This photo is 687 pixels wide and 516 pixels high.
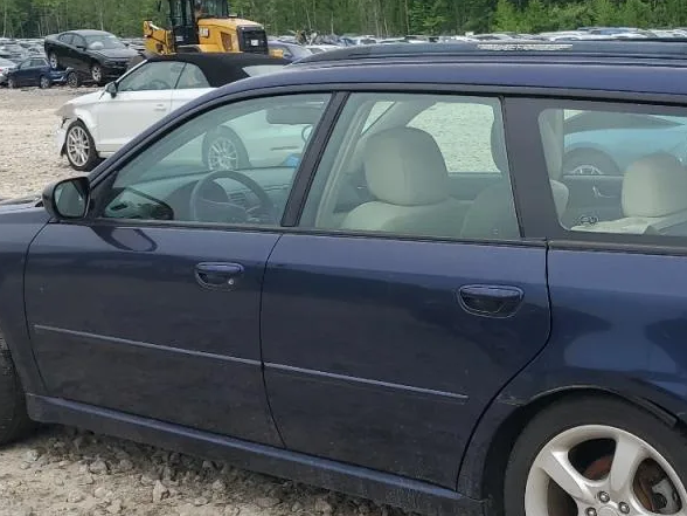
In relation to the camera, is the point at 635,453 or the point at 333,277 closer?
the point at 635,453

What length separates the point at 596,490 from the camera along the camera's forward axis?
330cm

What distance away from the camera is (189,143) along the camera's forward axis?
4618 millimetres

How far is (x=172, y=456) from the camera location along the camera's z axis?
5.08 m

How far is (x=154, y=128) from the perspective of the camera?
4.66 metres

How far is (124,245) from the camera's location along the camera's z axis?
454 centimetres

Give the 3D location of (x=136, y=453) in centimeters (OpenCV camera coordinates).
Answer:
(-87, 83, 516)

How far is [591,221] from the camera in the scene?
11.2 feet

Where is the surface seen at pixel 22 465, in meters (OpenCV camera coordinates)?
(-1.31, 0.86, 5.09)

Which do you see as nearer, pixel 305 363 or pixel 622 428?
pixel 622 428

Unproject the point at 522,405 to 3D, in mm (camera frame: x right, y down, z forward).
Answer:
(515, 424, 3398)

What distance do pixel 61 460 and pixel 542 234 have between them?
2585mm

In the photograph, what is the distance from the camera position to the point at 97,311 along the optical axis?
4.61 meters

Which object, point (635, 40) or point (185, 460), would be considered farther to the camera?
point (185, 460)

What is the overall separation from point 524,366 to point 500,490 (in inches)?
18.9

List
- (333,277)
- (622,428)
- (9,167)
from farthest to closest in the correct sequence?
(9,167)
(333,277)
(622,428)

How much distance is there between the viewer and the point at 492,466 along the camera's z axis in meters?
3.59

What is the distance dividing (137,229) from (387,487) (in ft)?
4.66

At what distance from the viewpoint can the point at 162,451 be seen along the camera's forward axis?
5.16m

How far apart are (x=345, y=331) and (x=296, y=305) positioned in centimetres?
22

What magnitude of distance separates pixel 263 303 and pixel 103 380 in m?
0.96

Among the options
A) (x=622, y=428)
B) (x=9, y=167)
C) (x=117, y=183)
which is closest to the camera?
(x=622, y=428)

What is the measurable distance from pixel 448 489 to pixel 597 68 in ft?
4.50
